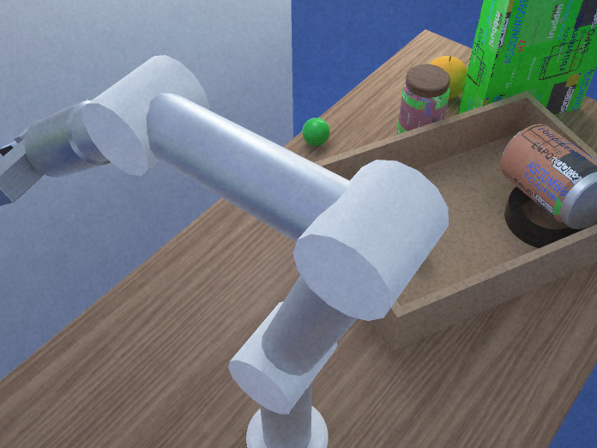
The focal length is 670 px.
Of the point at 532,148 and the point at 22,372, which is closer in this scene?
the point at 22,372

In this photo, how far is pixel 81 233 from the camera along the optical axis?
127.2cm

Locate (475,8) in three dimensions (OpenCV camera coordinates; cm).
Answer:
(69.0, -84.1, 259.5)

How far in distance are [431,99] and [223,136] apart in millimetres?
553

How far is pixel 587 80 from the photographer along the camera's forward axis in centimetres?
104.0

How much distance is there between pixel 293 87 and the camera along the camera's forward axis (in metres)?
2.275

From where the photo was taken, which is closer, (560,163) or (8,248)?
(560,163)

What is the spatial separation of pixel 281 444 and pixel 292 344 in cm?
20.8

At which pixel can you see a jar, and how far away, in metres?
(558, 176), 0.828 metres

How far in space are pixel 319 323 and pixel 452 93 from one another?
0.720m

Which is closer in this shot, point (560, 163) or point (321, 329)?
point (321, 329)

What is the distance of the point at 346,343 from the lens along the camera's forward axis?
0.804 meters

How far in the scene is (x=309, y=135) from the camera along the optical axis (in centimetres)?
100.3

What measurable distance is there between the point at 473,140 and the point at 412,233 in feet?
2.239

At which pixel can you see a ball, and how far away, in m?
(316,131), 0.999 m

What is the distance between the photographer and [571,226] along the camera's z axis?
84.1cm

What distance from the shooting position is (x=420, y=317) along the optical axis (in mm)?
765

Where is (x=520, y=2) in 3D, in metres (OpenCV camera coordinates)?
(0.289, -0.289, 0.868)

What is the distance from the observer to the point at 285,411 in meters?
0.556
